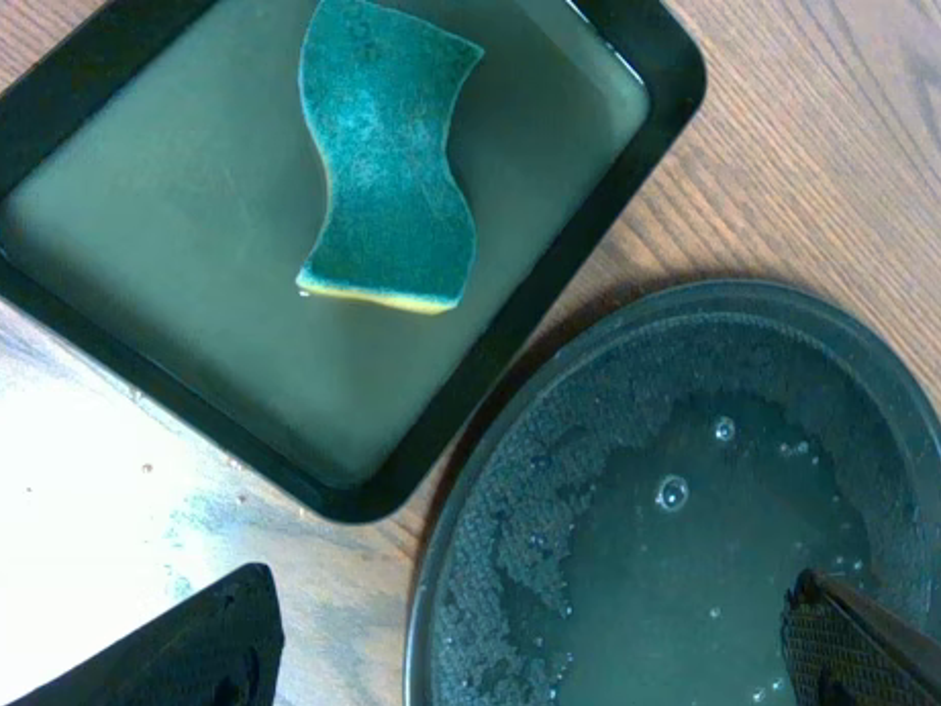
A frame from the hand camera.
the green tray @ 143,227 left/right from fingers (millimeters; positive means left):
150
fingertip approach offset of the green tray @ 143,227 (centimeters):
18.0
